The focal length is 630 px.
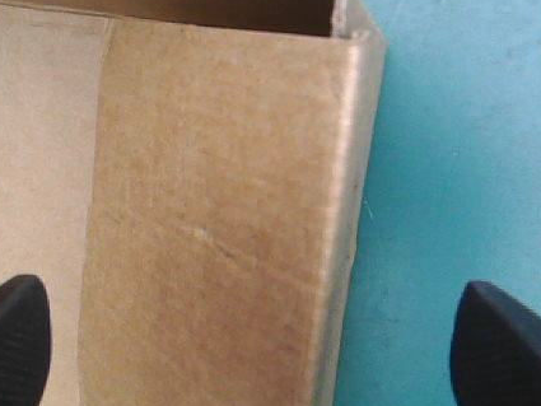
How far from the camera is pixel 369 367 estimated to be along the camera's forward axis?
0.244 metres

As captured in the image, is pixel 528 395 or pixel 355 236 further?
pixel 355 236

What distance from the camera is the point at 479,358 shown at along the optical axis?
11.4 cm

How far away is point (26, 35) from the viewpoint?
0.245 m

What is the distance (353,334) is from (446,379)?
3.6 cm

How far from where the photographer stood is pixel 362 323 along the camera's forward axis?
0.793ft

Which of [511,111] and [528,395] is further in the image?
[511,111]

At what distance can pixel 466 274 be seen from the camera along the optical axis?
230 millimetres

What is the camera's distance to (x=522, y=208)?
8.72 inches

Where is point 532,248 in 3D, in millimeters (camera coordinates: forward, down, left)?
(223, 15, -90)

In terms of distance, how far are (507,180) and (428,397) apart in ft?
0.280

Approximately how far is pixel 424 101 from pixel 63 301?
6.48 inches

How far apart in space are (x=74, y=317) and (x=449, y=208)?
156mm

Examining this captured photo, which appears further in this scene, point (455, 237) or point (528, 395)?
point (455, 237)

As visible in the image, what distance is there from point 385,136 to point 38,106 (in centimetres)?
13.7

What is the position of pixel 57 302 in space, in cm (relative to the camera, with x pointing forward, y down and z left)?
(26.3, 4.1, 8.8)

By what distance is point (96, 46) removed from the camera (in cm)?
24.0

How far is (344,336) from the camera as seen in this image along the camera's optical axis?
0.244 m

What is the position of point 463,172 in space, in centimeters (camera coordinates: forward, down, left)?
(22.3, -1.1, -6.8)

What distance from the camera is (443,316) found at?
0.234 meters
